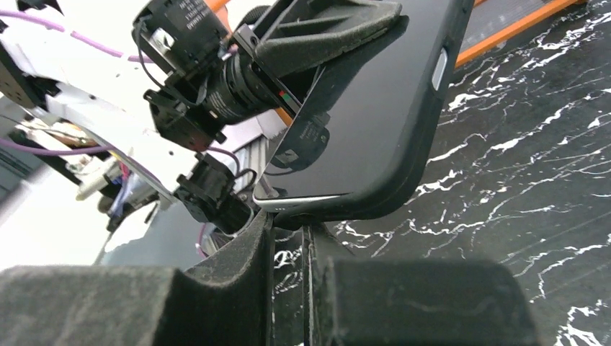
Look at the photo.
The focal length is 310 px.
Please say distance from gripper finger tip until the black phone case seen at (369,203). I need it in metres. Round it. Just the number.
0.07
